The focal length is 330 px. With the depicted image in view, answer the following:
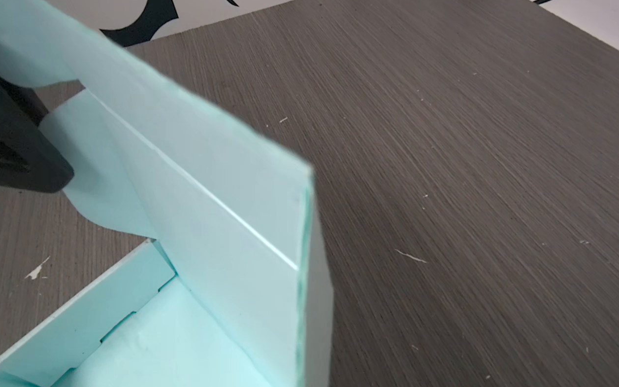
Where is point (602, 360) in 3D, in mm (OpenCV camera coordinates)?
(172, 92, 187)

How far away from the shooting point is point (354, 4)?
1.618ft

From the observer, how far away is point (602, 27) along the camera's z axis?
41.9 centimetres

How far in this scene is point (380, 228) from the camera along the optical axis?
10.11 inches

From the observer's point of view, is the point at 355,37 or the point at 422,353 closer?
the point at 422,353

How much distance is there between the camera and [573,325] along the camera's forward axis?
0.656 ft

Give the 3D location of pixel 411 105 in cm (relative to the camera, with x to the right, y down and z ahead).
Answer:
(10.4, -8.3, 34.4)

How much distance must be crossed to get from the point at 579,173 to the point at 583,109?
84 millimetres

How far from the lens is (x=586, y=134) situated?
29.9cm

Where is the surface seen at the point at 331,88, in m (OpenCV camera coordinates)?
(0.023, -0.108, 0.375)

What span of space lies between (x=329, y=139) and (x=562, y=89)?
0.243 m

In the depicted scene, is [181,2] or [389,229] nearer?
[389,229]

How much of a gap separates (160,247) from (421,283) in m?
0.180

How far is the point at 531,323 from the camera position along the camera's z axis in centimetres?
20.3

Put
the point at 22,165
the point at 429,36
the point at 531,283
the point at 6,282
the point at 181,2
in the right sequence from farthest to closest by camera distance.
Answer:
the point at 181,2, the point at 429,36, the point at 6,282, the point at 531,283, the point at 22,165

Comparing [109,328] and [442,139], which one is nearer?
[109,328]

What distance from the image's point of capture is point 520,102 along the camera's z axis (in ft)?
1.089

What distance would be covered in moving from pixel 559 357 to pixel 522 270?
0.054 m

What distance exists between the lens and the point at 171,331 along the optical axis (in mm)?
221

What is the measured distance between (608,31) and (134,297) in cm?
57.8

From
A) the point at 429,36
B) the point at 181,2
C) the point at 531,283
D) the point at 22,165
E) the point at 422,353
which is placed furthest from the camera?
the point at 181,2

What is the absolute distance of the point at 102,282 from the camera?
206mm

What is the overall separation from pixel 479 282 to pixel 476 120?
6.47 inches
